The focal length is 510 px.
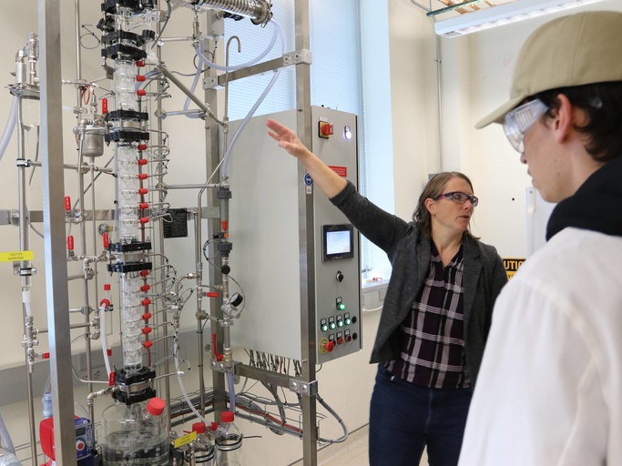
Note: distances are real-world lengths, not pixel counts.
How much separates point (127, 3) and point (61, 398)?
4.09 feet

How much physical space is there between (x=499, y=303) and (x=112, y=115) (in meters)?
1.49

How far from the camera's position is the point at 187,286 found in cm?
262

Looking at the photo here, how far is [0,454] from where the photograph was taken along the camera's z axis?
1756 millimetres

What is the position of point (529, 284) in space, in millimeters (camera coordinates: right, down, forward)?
(261, 61, 606)

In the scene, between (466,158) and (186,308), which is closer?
(186,308)

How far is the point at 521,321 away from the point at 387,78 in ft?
12.7

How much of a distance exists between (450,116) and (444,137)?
20cm

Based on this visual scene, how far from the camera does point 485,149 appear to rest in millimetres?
4730

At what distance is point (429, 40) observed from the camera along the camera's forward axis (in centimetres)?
464

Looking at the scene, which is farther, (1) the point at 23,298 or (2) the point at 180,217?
(2) the point at 180,217

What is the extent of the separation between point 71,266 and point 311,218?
1025 mm

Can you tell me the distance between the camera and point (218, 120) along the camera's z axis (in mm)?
2224

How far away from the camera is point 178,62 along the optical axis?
2.59 metres

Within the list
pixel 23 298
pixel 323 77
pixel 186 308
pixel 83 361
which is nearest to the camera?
pixel 23 298

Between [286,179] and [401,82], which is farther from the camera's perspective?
[401,82]

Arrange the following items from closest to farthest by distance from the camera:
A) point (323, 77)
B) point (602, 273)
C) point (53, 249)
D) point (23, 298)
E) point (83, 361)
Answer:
point (602, 273) → point (53, 249) → point (23, 298) → point (83, 361) → point (323, 77)

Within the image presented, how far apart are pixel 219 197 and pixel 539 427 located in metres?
1.81

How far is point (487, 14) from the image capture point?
3.55 metres

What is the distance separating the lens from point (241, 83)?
10.8 ft

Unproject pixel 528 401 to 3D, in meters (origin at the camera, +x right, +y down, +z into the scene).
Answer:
(0.25, 0.19, 0.58)

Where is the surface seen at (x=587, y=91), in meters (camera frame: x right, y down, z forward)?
(0.38, -0.20, 0.70)

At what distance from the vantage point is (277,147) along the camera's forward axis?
2.23 meters
